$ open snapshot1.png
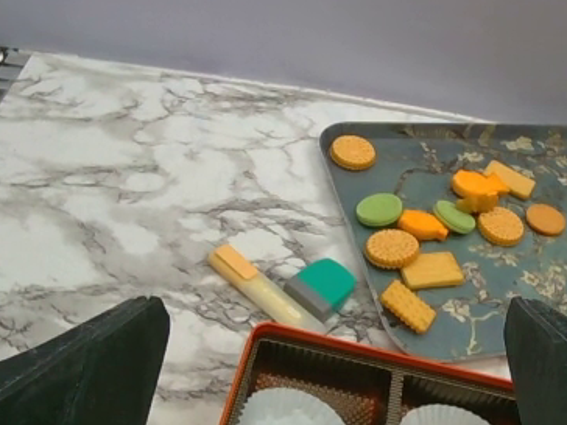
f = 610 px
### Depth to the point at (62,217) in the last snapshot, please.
54.8 cm from the camera.

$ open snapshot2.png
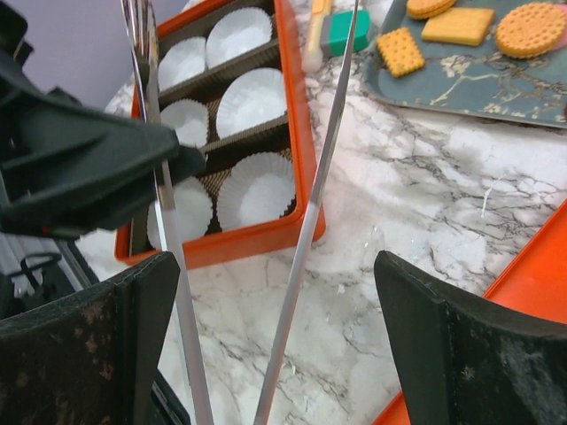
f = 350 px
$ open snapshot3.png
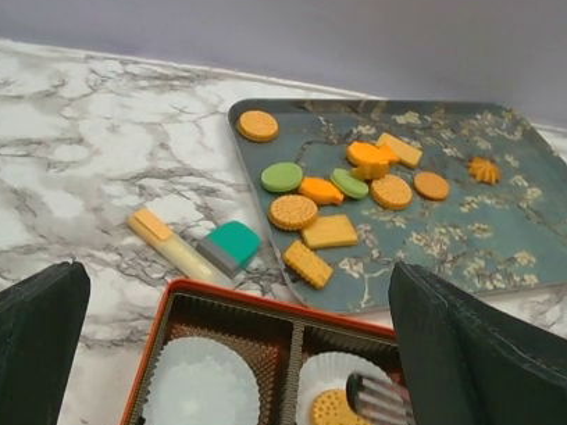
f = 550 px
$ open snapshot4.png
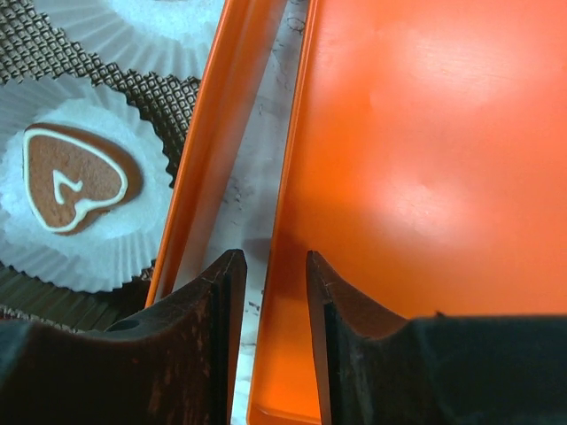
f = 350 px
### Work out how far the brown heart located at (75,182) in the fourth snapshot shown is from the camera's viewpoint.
The camera is 14.1 cm from the brown heart located at (75,182) in the fourth snapshot shown.

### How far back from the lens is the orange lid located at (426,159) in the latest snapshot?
The camera is 14.2 cm from the orange lid located at (426,159) in the latest snapshot.

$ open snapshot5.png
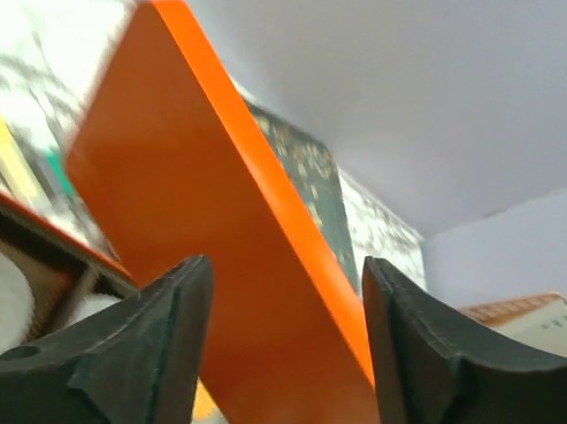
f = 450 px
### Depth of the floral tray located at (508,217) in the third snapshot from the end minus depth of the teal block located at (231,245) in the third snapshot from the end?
14.8 cm, approximately.

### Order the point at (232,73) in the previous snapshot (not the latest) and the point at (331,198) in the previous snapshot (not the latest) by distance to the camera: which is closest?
The point at (232,73) in the previous snapshot (not the latest) is closest.

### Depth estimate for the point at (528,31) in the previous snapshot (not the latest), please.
12.4 cm from the camera.

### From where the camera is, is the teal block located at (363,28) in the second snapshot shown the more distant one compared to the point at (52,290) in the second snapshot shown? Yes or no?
no

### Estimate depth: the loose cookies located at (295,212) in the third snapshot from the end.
Estimated at 54.7 cm.

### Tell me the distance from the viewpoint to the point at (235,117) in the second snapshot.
I'd say 40.6 cm.

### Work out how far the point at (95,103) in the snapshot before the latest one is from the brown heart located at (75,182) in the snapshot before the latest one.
Estimated: 3.3 cm.

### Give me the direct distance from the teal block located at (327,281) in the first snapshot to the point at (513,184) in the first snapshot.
Straight line: 26.6 cm.

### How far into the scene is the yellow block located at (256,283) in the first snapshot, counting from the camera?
I'd say 50.6 cm.

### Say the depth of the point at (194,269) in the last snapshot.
It's roughly 12.8 cm from the lens.

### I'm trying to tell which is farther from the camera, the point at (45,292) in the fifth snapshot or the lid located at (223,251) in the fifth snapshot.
The point at (45,292) in the fifth snapshot is the more distant one.

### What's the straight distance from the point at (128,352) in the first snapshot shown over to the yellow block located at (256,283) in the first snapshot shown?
Just about 38.0 cm.

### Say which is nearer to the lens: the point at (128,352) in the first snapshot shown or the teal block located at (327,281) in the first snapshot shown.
The point at (128,352) in the first snapshot shown, it seems.

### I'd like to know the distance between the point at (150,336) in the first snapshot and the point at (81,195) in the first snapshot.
~45.6 cm

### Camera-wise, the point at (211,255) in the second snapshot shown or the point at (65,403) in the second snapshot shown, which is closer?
I'd say the point at (65,403) in the second snapshot shown.

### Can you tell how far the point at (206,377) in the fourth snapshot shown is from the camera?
It's about 9.5 cm away.

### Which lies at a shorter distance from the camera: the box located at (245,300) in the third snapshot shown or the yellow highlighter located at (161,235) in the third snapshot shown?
It looks like the box is nearer.

